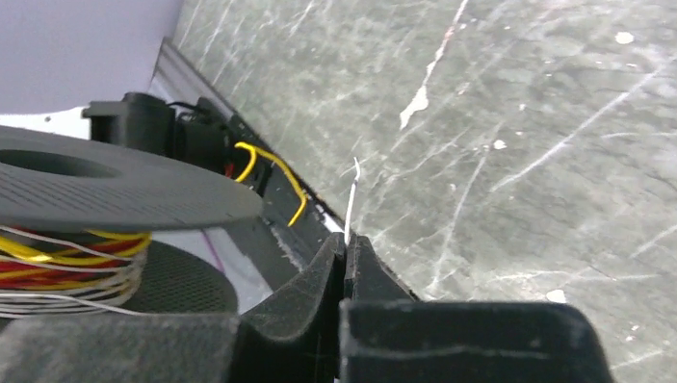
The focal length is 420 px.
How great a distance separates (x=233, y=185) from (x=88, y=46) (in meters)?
0.582

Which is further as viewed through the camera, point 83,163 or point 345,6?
point 345,6

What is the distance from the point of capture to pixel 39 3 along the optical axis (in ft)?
1.952

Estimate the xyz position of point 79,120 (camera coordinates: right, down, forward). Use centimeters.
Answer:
(-25.2, -6.9, 42.4)

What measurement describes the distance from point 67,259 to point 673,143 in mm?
298

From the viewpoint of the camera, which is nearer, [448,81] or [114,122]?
[448,81]

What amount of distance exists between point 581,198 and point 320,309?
0.737 feet

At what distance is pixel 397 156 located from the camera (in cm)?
35.0

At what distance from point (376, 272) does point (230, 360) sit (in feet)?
0.232

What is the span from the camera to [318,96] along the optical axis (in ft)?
1.404

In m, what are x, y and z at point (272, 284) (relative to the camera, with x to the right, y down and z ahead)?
(-0.072, 0.101, 0.462)

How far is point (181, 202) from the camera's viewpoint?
176 millimetres

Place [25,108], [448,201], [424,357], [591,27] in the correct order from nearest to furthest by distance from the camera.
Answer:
[424,357] < [591,27] < [448,201] < [25,108]

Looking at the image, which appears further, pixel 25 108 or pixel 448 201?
pixel 25 108

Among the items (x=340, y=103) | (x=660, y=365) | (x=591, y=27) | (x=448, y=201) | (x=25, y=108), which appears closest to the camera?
(x=660, y=365)

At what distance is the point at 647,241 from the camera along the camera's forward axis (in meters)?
0.218

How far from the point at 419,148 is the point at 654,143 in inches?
6.28

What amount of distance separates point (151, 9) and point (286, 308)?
73.2 centimetres

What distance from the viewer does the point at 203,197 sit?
190 millimetres

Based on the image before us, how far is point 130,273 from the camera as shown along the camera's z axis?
0.664ft

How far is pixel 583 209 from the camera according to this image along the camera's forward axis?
9.57 inches

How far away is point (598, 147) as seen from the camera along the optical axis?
0.239m

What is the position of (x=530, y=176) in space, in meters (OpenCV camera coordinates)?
(0.127, -0.010, 0.268)
